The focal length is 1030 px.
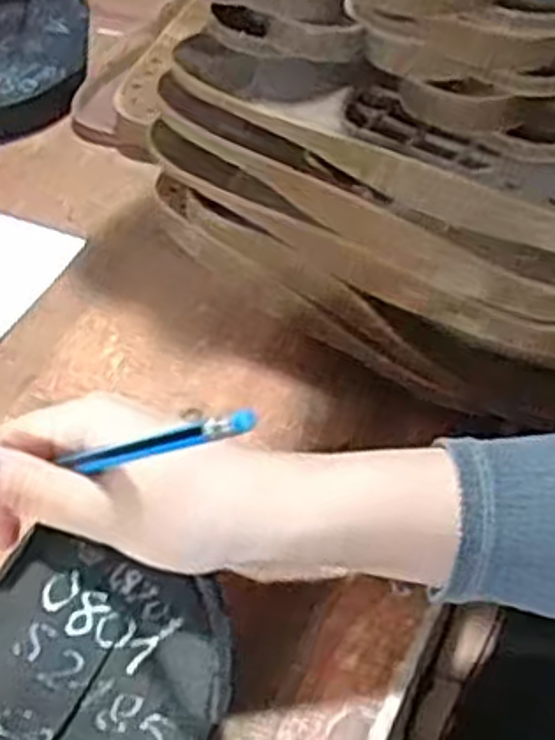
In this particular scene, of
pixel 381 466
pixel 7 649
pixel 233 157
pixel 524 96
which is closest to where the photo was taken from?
pixel 7 649

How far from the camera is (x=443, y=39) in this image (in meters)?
0.414

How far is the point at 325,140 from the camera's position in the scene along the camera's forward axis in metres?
0.481

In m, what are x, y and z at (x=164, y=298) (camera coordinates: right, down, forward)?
(-0.065, -0.041, 0.591)

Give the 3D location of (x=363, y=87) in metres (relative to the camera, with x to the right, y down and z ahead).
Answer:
(0.043, -0.141, 0.505)

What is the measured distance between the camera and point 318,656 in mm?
440

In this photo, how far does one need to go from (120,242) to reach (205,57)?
0.146 m

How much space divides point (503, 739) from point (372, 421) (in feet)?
0.531

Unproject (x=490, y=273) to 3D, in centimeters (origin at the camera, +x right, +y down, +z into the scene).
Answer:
(9.6, -4.3, 46.2)

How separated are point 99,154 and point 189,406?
23.5cm

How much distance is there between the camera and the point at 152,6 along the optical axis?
82.0 cm

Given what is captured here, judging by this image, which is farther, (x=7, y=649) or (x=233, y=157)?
(x=233, y=157)

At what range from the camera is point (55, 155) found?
68.6cm

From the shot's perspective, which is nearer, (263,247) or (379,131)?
(379,131)

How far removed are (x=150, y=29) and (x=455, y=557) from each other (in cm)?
53.0

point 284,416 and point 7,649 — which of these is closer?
point 7,649

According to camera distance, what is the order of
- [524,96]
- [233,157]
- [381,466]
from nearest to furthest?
[381,466] < [524,96] < [233,157]

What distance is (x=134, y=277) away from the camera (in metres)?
0.604

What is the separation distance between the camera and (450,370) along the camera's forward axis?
1.700ft

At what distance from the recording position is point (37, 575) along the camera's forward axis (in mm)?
387

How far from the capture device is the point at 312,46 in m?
0.501

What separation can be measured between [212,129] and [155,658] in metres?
0.262

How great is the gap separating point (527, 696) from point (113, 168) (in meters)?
0.406
